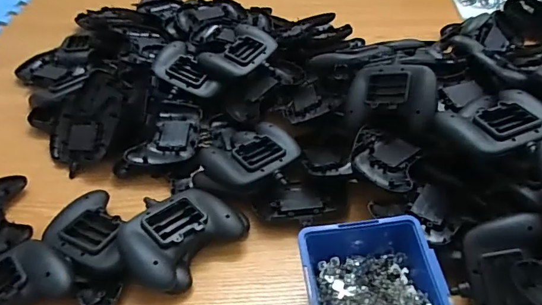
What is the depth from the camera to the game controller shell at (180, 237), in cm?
48.7
